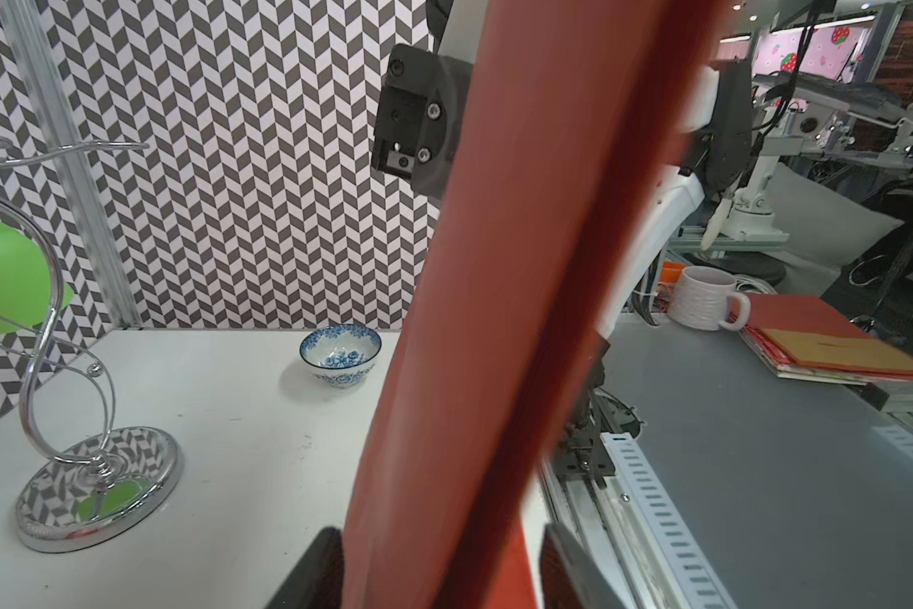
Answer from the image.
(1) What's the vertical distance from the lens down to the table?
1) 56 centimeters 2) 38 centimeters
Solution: 2
